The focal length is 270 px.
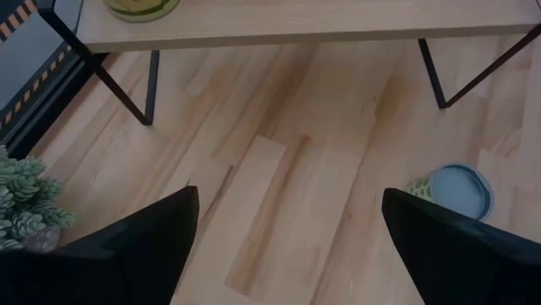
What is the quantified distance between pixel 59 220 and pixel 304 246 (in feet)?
0.813

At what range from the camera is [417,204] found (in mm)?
89

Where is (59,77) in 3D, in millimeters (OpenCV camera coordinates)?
(-285, -103, 362)

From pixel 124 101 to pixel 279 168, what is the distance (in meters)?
0.193

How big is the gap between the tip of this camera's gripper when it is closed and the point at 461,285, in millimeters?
57

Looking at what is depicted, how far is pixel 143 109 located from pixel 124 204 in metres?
0.127

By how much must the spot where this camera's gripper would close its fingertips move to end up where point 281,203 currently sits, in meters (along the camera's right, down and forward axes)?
(0.001, 0.039, 0.217)

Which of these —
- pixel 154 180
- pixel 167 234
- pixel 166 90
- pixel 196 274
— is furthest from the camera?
pixel 166 90

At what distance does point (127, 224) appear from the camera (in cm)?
7.0

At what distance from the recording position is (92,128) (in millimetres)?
357

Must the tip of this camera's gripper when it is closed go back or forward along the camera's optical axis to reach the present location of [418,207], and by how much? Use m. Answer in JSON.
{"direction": "back", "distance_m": 0.023}

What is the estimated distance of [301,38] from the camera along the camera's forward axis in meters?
0.234

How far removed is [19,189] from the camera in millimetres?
226

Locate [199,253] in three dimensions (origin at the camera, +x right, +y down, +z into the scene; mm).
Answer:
(-81, 110, 306)

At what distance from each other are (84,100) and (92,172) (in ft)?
0.355

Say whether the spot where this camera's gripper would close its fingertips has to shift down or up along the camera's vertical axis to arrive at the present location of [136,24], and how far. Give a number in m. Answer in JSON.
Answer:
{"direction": "up", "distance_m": 0.129}

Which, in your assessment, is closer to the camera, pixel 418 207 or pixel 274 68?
pixel 418 207

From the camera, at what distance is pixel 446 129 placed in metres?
0.365

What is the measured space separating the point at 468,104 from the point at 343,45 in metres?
0.194

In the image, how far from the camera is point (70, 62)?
0.377m

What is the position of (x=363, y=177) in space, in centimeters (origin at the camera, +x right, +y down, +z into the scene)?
(11.4, 2.8, 34.0)

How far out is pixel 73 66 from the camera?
36.7 cm

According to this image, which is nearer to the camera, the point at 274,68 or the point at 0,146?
the point at 0,146

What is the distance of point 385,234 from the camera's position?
317mm

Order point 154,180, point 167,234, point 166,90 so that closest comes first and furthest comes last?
1. point 167,234
2. point 154,180
3. point 166,90

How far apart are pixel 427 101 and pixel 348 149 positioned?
139 mm

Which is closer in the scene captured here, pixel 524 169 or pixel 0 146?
pixel 0 146
